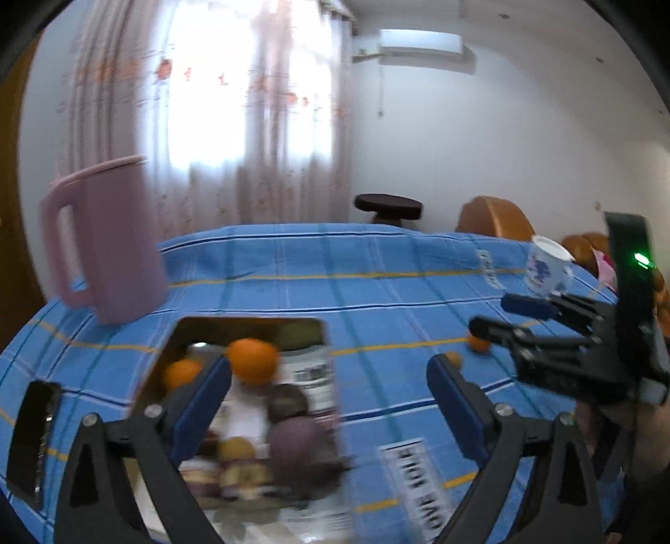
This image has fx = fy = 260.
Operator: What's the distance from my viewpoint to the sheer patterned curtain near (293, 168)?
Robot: That's 1626 mm.
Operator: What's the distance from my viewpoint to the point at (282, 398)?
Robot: That's 176 mm.
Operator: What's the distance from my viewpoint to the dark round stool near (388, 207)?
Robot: That's 1982 mm.
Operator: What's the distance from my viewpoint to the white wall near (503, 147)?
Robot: That's 1750 mm.
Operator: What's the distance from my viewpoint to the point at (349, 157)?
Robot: That's 2308 mm.
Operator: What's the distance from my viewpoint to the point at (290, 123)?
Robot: That's 1438 mm.
